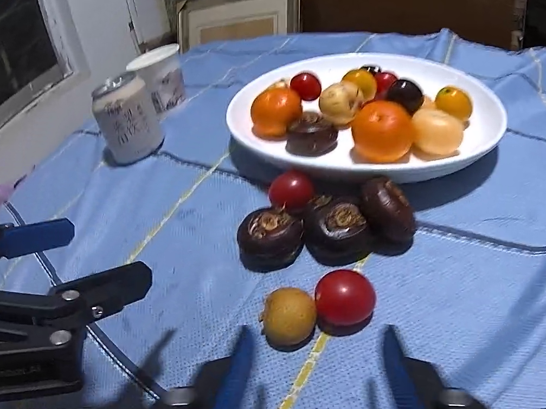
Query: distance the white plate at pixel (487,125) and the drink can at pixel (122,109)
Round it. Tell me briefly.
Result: Estimated: 0.34 m.
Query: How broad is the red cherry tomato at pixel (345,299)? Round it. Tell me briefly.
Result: It's about 0.03 m across.
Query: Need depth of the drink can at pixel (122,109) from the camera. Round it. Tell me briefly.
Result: Roughly 0.27 m from the viewpoint.
